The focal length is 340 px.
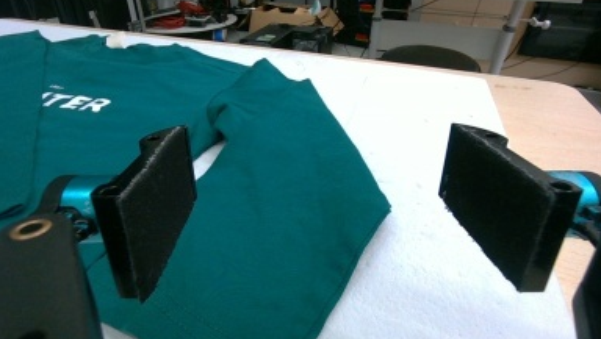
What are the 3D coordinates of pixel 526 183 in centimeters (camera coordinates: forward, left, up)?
(7.8, -5.1, -0.3)

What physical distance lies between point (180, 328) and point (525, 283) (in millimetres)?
119

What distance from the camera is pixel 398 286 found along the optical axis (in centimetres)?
15.8

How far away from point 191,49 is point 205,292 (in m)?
0.349

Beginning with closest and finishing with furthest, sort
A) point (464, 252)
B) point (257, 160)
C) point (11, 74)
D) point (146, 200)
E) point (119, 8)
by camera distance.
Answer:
point (146, 200) < point (464, 252) < point (257, 160) < point (11, 74) < point (119, 8)

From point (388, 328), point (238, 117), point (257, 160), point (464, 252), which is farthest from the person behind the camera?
point (238, 117)

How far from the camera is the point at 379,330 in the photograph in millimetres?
140

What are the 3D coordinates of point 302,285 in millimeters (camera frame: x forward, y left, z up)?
(155, -1, -53)

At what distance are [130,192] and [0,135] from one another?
249 mm

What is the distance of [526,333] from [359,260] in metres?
0.073

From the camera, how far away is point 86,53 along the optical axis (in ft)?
1.225

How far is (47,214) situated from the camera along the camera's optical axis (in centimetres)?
6.2

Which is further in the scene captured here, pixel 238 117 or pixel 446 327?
pixel 238 117

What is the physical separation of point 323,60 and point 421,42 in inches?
54.74

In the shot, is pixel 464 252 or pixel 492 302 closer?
pixel 492 302

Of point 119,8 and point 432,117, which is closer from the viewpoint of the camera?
point 432,117

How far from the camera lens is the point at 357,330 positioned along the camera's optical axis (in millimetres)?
140

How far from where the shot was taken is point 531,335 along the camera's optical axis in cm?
14.1

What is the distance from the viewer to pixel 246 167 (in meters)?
0.224

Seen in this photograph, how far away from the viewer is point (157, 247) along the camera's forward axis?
8.3 centimetres

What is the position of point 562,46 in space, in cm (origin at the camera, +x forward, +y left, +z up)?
(193.5, -147.4, 69.7)

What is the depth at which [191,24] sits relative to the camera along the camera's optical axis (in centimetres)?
199.7

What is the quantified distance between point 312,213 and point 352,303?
0.188 ft
